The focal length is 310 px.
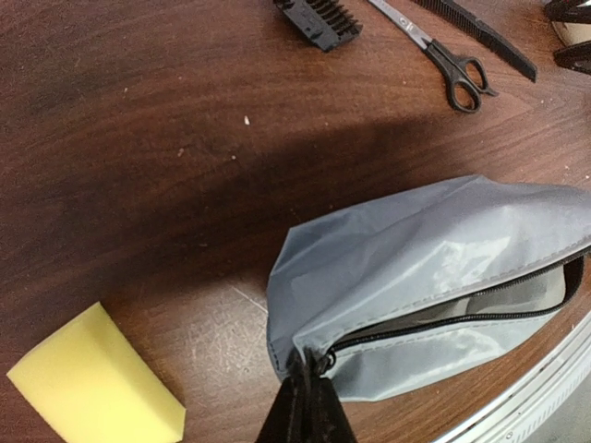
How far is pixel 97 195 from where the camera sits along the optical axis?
0.141 metres

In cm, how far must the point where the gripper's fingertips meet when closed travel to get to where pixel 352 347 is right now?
2.2

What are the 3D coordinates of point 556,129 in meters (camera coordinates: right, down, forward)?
(0.259, -0.103, 0.234)

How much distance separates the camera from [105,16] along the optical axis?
0.425 ft

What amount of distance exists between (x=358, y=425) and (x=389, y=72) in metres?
0.248

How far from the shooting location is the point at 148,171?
14.8 cm

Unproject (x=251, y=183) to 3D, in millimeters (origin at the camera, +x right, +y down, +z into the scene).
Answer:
(-28, -25, 163)

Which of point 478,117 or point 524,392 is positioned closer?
point 478,117

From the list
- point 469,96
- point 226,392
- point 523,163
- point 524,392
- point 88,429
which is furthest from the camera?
point 524,392

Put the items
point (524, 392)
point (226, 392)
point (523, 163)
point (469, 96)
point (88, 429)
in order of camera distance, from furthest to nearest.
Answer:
point (524, 392) → point (523, 163) → point (469, 96) → point (226, 392) → point (88, 429)

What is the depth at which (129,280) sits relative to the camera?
0.150 meters

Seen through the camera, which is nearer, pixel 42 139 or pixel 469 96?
pixel 42 139

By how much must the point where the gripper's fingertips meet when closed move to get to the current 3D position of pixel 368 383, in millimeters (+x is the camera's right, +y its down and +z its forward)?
(23, 3, 10)

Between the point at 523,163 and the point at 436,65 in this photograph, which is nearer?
the point at 436,65

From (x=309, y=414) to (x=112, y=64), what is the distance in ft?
0.627

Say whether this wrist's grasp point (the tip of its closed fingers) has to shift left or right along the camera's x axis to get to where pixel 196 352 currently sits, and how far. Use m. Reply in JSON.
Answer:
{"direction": "left", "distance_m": 0.063}

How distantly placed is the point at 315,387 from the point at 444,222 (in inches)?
2.92

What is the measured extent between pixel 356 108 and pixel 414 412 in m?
0.229

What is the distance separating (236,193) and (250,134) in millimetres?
33

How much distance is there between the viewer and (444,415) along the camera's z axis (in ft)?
0.725

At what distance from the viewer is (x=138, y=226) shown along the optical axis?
0.489 feet

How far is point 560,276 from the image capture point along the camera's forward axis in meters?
0.119

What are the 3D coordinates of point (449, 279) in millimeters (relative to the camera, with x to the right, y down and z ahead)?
(50, 17, 99)

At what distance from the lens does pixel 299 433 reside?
6.6cm

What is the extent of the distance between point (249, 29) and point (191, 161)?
0.085 meters

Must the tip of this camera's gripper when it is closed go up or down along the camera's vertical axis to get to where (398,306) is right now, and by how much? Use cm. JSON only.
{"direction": "up", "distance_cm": 2.9}

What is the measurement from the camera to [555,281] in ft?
0.394
